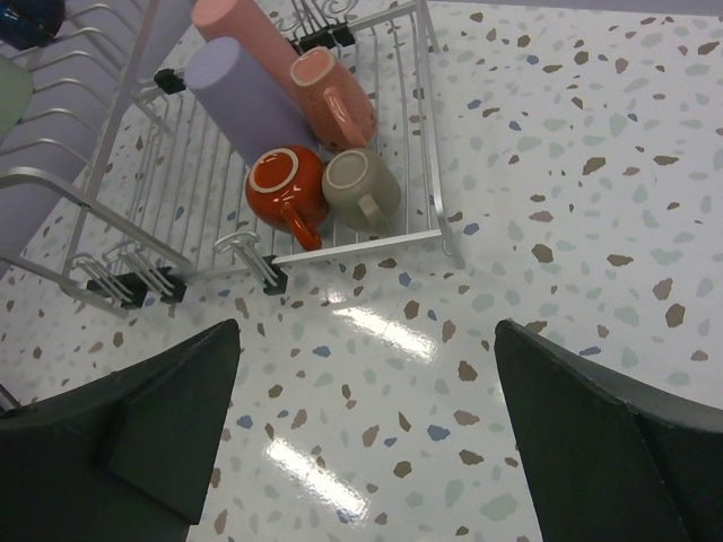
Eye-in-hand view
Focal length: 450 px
Could the gripper sweep through the whole right half of the photo and hit the pink tumbler at <240, 19>? -> No
Reading this image like a line of Arabic text, which would you reach first, the pink tumbler at <240, 19> or the beige cup at <363, 191>? -> The beige cup
If you cut the photo vertically between the lavender tumbler at <254, 113> and the beige cup at <363, 191>, would the beige cup at <363, 191> be on the left-hand piece? -> No
